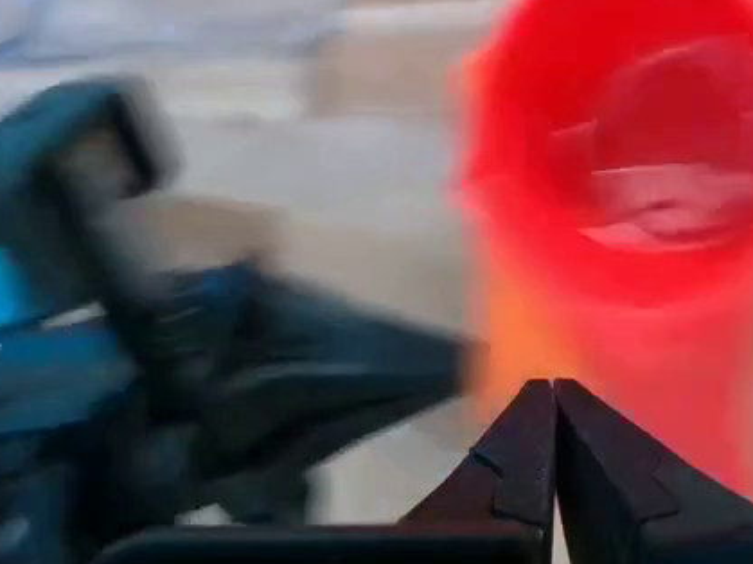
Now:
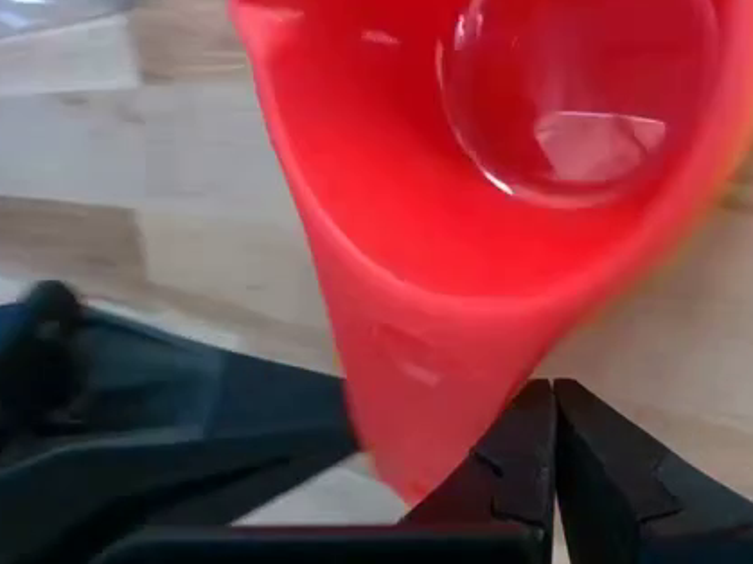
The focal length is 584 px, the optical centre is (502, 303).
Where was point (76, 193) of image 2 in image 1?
[234, 194]
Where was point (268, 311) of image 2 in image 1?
[390, 304]
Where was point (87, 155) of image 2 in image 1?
[250, 165]
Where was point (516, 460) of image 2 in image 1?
on the gripper
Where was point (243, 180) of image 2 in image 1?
[385, 198]
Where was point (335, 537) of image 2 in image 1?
on the gripper
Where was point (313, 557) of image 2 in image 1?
on the gripper
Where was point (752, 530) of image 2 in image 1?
on the gripper
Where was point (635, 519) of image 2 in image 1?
on the gripper
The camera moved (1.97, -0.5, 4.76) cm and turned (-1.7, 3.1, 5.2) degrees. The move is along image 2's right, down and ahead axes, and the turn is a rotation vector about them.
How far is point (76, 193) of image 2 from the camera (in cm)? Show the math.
Match in image 1: (234, 194)
Lens distortion: small
With the camera's turn undone = (234, 194) rotated by (1.7, -3.1, -5.2) degrees = (183, 200)
Disparity in x = 183 − 76 = 107 px
Pixels from centre = 183 − 502 = -319 px
Depth = (focal length × move right − pixels from centre × move ahead) ÷ disparity = (584 × 1.97 − (-319) × 4.76) ÷ 107 = (1150.48 − (-1518.44)) ÷ 107 = 2668.92 ÷ 107 = 24.9 cm
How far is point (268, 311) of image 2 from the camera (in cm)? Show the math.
Match in image 1: (390, 304)
Lens distortion: small
With the camera's turn undone = (390, 304) rotated by (1.7, -3.1, -5.2) degrees = (357, 298)
Disparity in x = 357 − 268 = 89 px
Pixels from centre = 357 − 502 = -145 px
Depth = (focal length × move right − pixels from centre × move ahead) ÷ disparity = (584 × 1.97 − (-145) × 4.76) ÷ 89 = (1150.48 − (-690.2)) ÷ 89 = 1840.68 ÷ 89 = 20.7 cm
